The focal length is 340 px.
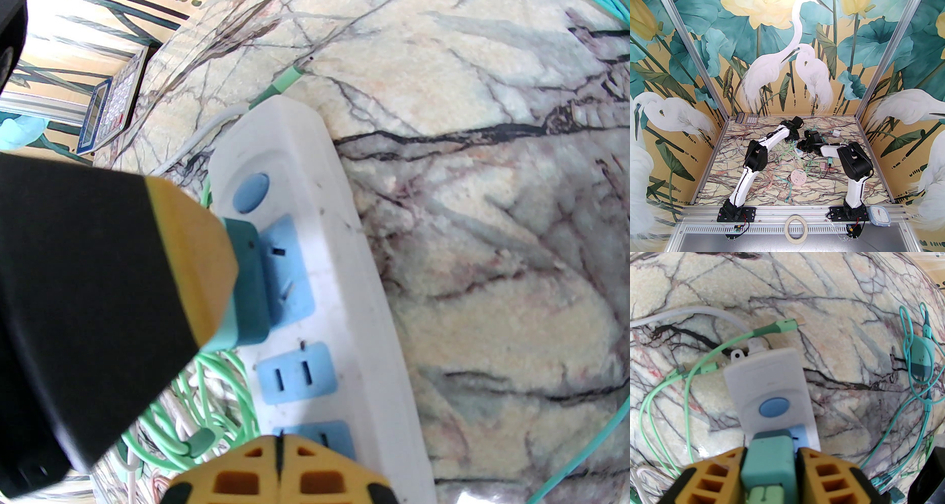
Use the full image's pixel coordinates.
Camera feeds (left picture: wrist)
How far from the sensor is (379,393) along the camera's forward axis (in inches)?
3.44

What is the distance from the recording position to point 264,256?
111 millimetres

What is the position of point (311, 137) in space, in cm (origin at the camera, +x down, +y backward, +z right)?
(-4.2, -12.1, -0.1)

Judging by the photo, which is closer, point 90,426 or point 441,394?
point 90,426

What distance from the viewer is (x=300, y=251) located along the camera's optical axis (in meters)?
0.10

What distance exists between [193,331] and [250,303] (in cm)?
3.8

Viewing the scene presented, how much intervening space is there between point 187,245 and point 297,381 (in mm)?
55

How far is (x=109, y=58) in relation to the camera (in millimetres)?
385

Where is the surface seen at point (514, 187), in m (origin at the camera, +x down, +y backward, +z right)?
(-0.020, -0.088, 0.062)

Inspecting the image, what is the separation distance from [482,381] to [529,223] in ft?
0.16

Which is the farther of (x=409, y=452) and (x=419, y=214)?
(x=419, y=214)

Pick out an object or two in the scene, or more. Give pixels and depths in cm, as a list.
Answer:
- calculator [109, 108]: 40.0 cm

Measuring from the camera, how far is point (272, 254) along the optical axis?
109mm

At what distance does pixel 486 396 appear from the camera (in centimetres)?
8.7

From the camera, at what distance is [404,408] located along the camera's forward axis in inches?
3.61

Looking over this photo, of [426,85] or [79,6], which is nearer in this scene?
[426,85]

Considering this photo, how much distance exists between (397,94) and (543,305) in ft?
0.30

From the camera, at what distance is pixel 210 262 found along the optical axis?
0.239 ft
